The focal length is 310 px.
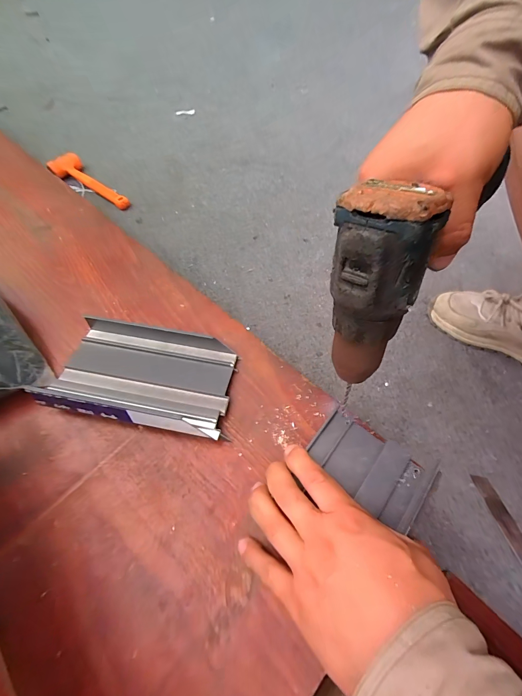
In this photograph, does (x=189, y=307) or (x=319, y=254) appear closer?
(x=189, y=307)

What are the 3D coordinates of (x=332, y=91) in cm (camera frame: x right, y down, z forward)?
(29.7, -106.1, 129.9)

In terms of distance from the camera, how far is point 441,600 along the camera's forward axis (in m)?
0.18

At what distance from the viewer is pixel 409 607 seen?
169mm

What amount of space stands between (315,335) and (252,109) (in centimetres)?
94.4

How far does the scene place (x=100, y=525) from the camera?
0.28m

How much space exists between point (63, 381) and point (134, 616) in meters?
0.22

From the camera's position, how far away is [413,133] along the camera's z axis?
0.643 ft

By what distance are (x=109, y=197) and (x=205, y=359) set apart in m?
0.64

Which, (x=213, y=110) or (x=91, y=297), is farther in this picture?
(x=213, y=110)

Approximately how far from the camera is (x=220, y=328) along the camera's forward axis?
389 mm

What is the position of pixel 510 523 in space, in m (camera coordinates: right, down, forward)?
(0.335, 0.235, 0.423)

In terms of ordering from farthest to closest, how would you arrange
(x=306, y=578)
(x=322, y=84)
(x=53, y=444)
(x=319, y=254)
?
(x=322, y=84)
(x=319, y=254)
(x=53, y=444)
(x=306, y=578)

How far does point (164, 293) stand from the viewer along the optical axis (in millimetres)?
416

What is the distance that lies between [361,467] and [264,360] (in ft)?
0.50

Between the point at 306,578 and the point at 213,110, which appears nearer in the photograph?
the point at 306,578

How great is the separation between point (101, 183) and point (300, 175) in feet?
1.70

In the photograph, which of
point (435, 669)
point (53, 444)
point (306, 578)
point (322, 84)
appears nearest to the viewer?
point (435, 669)

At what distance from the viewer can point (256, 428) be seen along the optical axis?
32.4 centimetres

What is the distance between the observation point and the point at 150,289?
42.2cm

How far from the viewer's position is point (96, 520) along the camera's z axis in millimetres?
280

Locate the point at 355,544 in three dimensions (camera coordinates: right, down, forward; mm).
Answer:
(61, 127, 203)

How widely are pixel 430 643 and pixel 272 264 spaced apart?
0.62m
